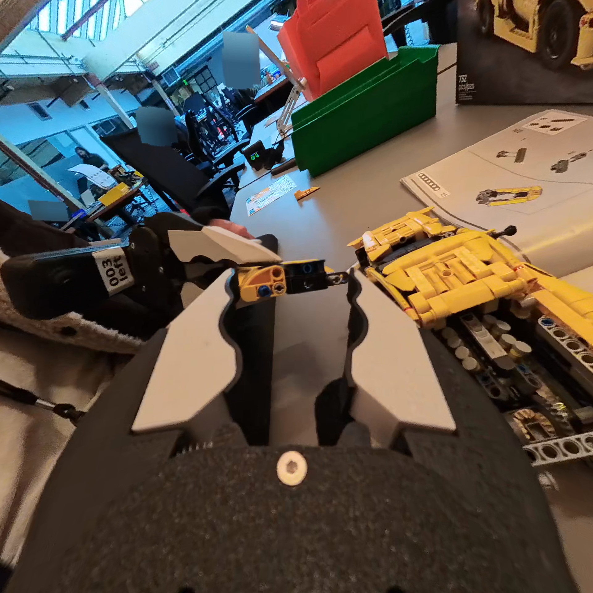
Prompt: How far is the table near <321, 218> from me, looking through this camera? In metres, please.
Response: 0.427 metres

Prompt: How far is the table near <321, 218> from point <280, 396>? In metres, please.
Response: 0.303 metres

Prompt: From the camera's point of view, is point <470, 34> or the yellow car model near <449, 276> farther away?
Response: point <470, 34>

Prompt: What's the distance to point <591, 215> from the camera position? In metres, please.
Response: 0.185 metres

